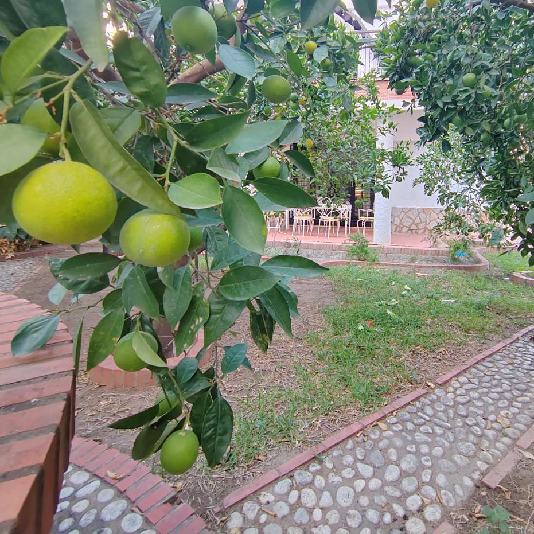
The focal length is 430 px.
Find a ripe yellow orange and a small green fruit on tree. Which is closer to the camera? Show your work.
Ripe yellow orange: pixel (65, 203), depth ≈ 30.1 cm
Small green fruit on tree: pixel (155, 238), depth ≈ 34.9 cm
Compare the depths: 30.1 < 34.9
Answer: ripe yellow orange
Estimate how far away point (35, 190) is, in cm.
30.3
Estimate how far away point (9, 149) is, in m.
0.283
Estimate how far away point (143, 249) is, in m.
0.348
